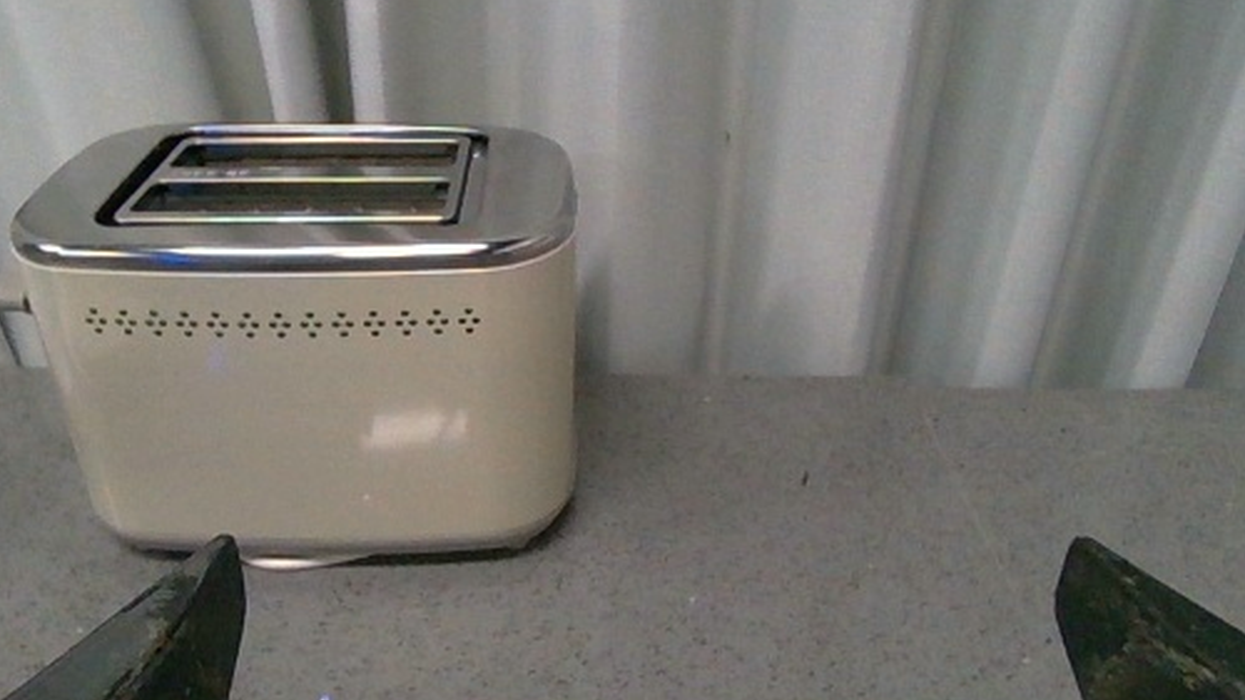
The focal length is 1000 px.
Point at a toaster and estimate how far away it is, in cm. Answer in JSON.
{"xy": [307, 327], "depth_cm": 42.3}
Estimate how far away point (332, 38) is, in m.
0.600
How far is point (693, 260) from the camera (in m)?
0.668
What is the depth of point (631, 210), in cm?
62.1
